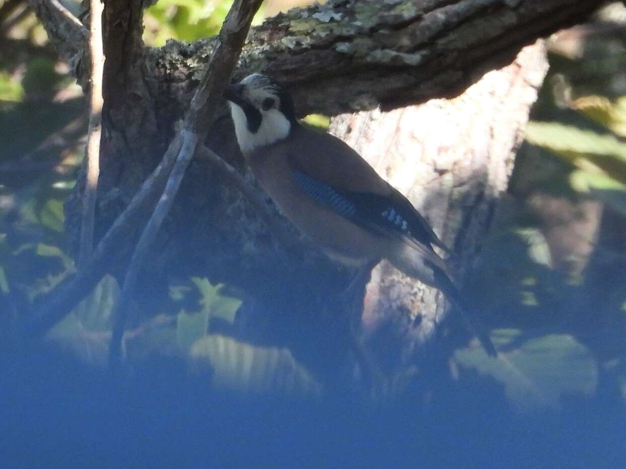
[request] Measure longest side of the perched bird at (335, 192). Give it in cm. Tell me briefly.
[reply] 34 cm or so.
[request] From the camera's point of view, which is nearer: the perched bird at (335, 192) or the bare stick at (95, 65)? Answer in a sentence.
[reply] That's the bare stick.
